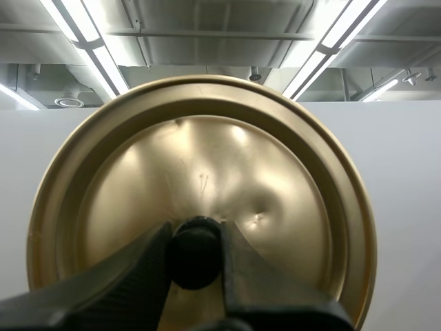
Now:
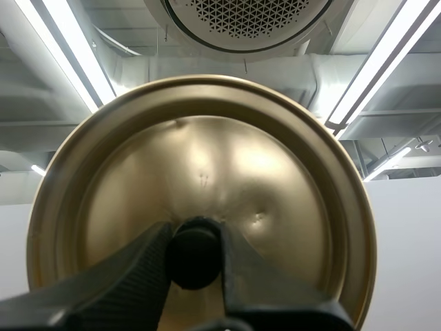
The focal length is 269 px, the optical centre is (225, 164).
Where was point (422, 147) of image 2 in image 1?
[409, 80]
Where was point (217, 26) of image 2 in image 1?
out of view
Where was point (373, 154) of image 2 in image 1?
[359, 86]
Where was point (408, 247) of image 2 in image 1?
[394, 172]
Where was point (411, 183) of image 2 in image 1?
[408, 106]
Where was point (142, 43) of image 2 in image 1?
out of view
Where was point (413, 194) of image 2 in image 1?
[408, 119]
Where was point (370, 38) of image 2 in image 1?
out of view
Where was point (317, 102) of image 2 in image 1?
[312, 20]
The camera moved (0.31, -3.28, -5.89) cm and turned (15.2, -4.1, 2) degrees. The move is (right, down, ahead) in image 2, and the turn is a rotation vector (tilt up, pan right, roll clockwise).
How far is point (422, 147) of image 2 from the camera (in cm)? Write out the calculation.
Match in image 1: (409, 80)
Lens distortion: small
Corrected for the turn = (409, 80) rotated by (-15.2, 4.1, -2) degrees = (427, 145)
Shift in x = 427 - 422 = 5 px, too small to triangulate
Estimated depth: about 321.0 cm
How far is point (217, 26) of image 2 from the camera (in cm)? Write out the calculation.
Match in image 1: out of view, so can't triangulate
Estimated depth: about 136.2 cm
